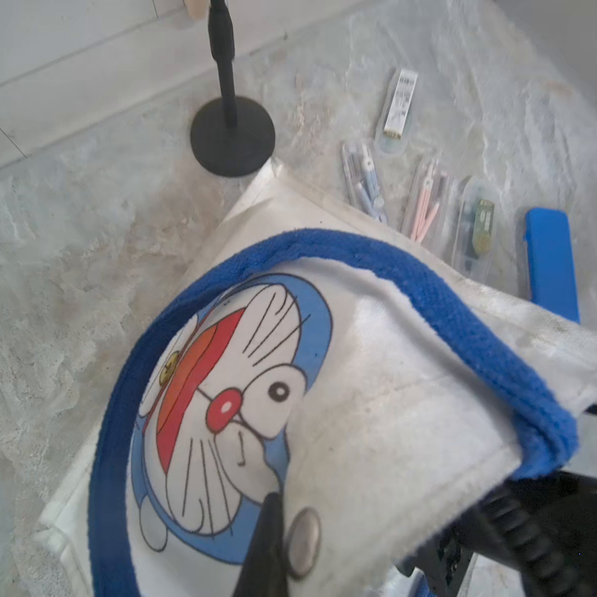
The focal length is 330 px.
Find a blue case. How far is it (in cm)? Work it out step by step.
Location: (547, 222)
Opposite edges: (529, 268), (573, 263)
Size in the image = √((573 - 529)² + (268 - 263)²) = 44 px
Physical size ≈ 5.4 cm
Distance from the camera = focal length · physical size / size in the image = 330 · 5.4 / 44 = 40.5 cm
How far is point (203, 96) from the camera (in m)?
0.46
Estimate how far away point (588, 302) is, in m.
0.41
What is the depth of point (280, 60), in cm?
48.1
